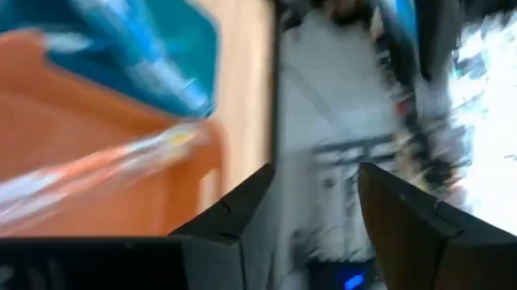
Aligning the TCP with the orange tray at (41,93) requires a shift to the left.
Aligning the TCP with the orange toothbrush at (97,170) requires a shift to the left.
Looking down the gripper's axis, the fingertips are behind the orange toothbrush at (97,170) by 11 cm.
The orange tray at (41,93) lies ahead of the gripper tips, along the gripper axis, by 12 cm.
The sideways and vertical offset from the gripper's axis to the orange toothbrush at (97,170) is 16 cm left and 6 cm down.
